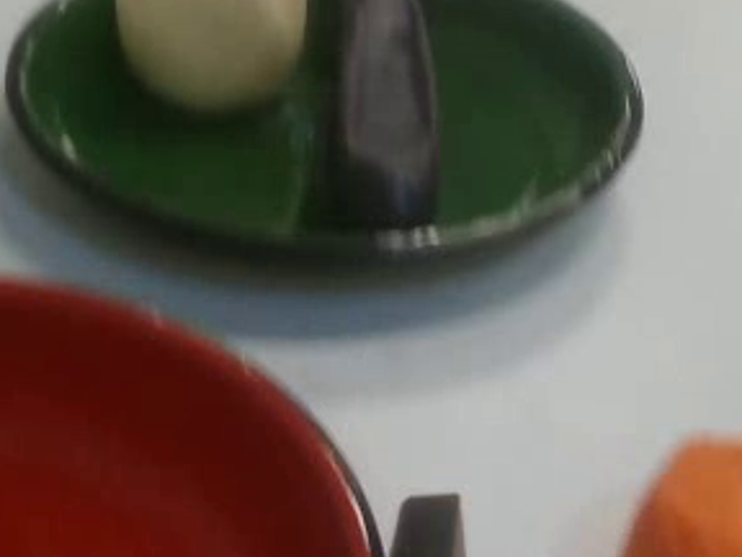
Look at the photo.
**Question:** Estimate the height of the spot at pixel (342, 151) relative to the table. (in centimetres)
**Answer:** 4

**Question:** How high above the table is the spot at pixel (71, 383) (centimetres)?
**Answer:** 2

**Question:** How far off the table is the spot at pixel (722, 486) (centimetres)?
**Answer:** 5

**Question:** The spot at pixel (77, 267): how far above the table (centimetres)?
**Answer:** 0

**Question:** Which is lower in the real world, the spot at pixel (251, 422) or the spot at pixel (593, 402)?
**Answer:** spot at pixel (593, 402)

